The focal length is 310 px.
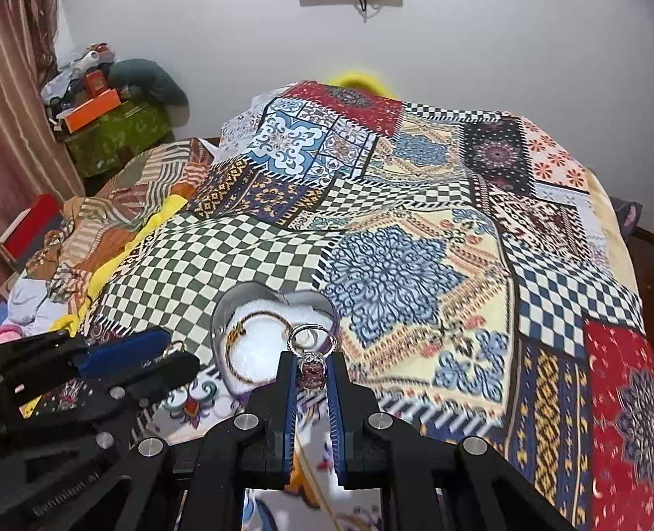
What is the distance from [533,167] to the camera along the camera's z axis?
1.566ft

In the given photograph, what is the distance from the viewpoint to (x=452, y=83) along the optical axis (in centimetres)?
106.6

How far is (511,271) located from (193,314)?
29.0 centimetres

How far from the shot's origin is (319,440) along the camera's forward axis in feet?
0.524

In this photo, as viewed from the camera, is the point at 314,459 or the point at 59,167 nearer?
the point at 314,459

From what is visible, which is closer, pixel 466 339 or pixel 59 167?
pixel 466 339

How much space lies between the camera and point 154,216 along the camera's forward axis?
49.4 cm

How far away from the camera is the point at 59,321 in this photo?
0.435m

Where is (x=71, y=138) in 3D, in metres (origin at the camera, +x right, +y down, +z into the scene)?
(-1.274, -0.683, 1.056)

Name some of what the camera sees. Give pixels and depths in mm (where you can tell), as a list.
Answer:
- gold bracelet (256, 323)
- patchwork bedspread (465, 256): 270 mm
- purple heart-shaped tin (223, 314): 243 mm
- dark red stone (313, 376): 118 mm

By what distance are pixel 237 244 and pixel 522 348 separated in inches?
11.80

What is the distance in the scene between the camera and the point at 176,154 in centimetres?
89.1

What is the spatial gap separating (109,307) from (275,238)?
0.217 meters

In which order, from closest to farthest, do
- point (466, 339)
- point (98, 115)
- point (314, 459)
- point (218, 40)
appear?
1. point (314, 459)
2. point (466, 339)
3. point (98, 115)
4. point (218, 40)

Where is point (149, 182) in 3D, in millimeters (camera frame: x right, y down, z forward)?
(-552, -273, 832)

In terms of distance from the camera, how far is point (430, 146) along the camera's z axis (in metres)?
0.573

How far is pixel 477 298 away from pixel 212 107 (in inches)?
63.86

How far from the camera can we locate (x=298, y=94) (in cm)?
57.1
